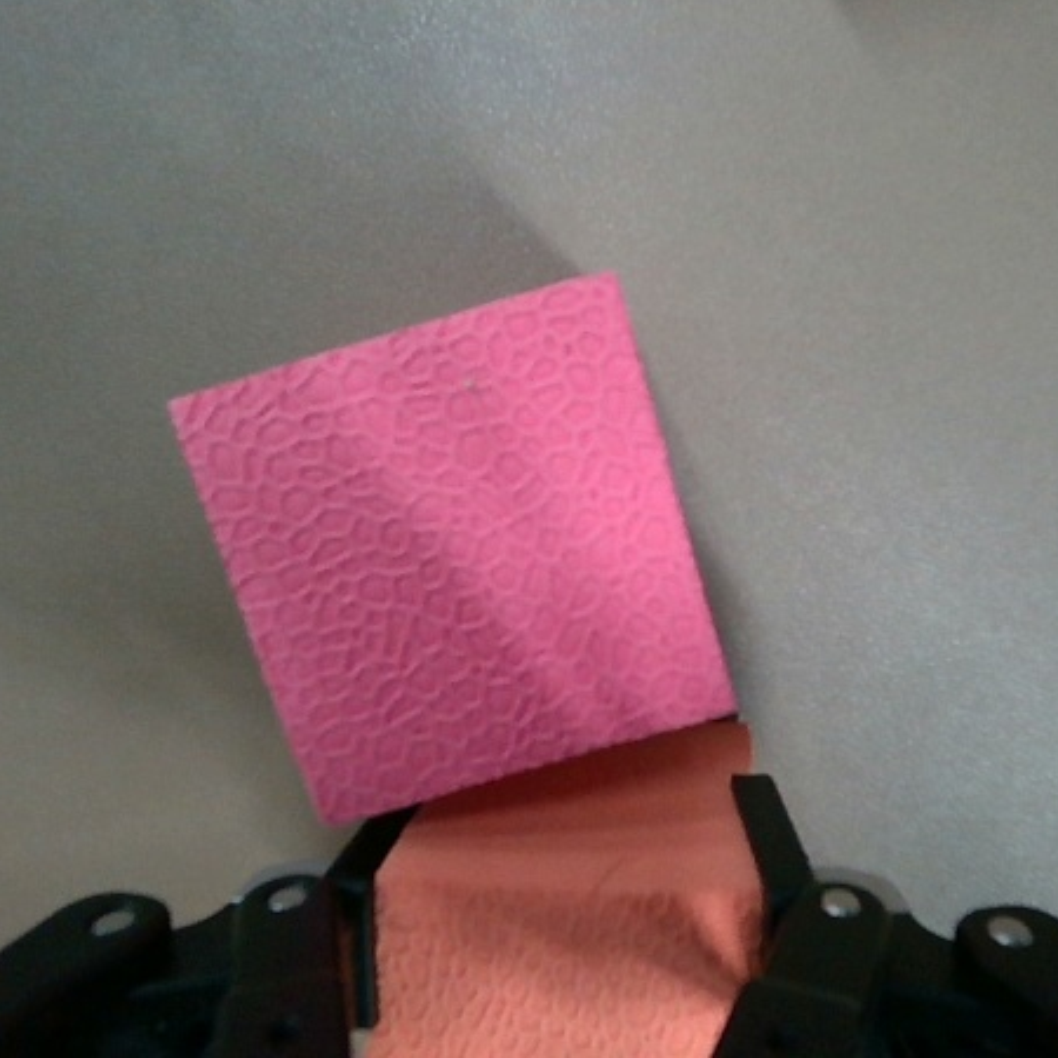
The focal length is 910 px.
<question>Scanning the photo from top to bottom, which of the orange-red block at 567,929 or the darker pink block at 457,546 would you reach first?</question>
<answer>The darker pink block</answer>
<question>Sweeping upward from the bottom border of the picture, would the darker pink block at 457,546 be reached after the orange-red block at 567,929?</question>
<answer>Yes</answer>
